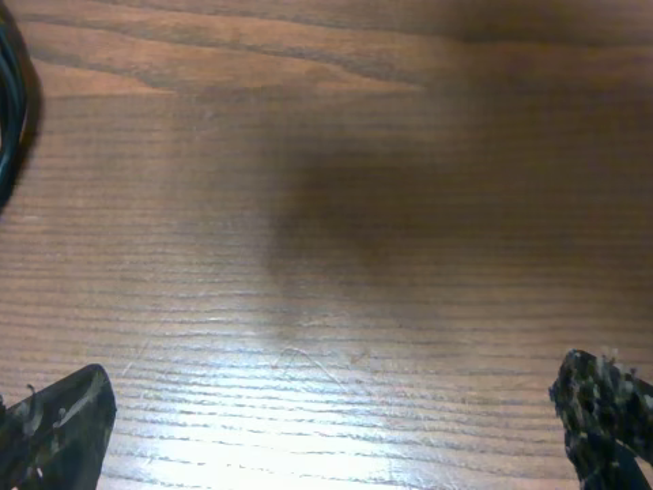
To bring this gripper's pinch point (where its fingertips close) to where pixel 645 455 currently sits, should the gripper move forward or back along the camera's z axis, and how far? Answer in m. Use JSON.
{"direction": "back", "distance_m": 0.026}

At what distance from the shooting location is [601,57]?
17.2 centimetres

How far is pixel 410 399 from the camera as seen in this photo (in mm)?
168

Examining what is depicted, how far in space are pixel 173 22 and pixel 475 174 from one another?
140mm

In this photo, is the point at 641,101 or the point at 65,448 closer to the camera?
the point at 65,448

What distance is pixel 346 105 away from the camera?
17.7cm

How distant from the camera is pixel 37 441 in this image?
71 mm

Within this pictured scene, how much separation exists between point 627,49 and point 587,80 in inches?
0.79

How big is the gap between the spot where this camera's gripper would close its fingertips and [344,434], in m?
0.083

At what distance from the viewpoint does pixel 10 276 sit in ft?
0.592

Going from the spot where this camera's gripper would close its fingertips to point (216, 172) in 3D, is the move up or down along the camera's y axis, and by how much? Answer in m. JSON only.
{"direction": "up", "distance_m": 0.064}

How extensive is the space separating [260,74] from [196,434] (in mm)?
146

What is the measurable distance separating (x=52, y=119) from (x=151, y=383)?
11.8 cm

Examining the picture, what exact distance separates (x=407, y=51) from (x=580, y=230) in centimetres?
9.7

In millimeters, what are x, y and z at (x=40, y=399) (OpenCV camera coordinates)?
(-49, 26, 74)

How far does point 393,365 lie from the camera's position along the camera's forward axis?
0.169m

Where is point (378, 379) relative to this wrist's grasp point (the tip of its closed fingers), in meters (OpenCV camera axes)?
(0.021, 0.017, 0.074)

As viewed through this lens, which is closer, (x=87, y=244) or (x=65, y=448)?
(x=65, y=448)

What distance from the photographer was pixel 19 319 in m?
0.179

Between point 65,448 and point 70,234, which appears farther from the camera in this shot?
point 70,234

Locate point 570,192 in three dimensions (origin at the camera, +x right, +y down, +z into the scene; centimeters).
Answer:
(9.4, -2.0, 17.0)

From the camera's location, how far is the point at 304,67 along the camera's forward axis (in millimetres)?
179

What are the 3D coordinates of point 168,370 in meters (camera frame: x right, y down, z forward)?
(-0.063, 0.050, 0.174)

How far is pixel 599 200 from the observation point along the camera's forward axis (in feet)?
0.554
